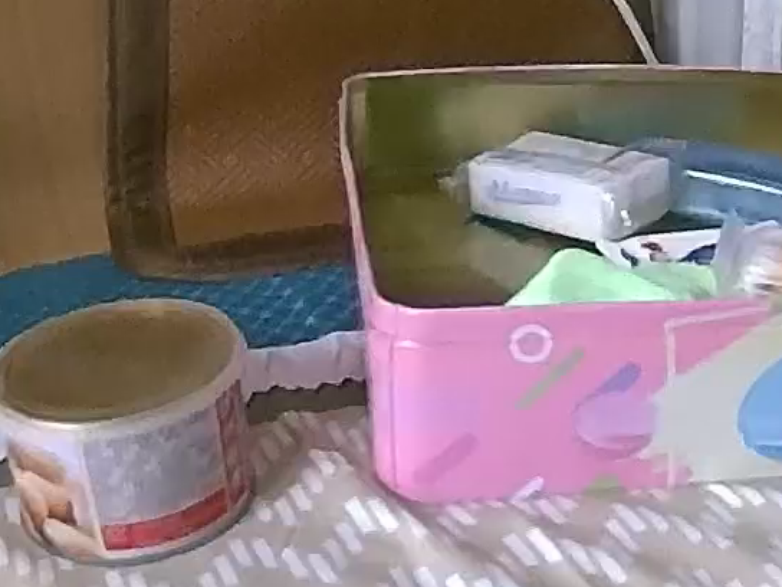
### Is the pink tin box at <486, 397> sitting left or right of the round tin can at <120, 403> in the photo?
Right.

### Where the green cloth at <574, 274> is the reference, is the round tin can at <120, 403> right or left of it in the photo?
Left.

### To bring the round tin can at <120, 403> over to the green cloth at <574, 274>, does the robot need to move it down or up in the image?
Up.

